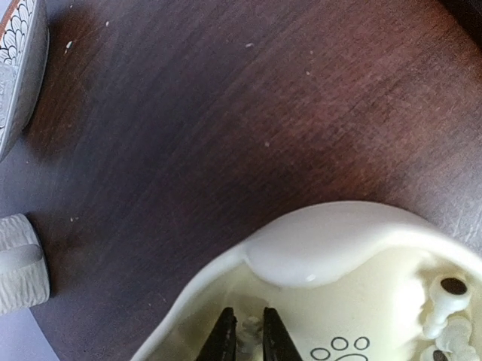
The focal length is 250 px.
lateral correction for the pawn at (450, 293): right
